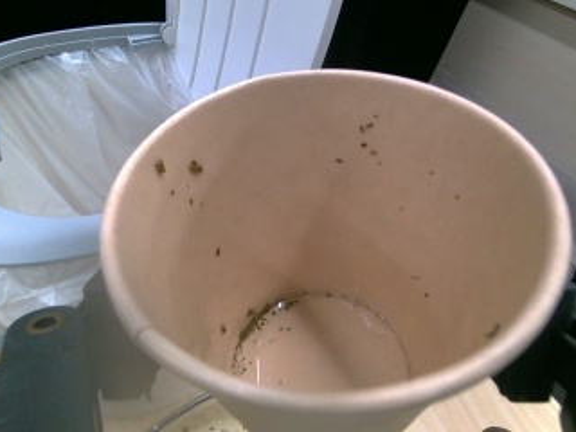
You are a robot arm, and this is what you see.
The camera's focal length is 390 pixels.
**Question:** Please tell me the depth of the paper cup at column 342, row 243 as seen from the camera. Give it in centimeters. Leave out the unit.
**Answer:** 15.3

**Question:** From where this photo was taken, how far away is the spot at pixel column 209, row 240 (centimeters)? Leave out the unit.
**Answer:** 11.8

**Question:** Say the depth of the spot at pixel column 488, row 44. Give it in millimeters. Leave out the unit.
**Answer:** 1493

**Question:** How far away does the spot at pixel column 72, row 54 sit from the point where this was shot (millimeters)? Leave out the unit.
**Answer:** 258

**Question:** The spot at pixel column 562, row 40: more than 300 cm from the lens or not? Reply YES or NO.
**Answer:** NO

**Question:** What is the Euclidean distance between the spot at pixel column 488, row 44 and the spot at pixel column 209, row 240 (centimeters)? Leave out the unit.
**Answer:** 171.0

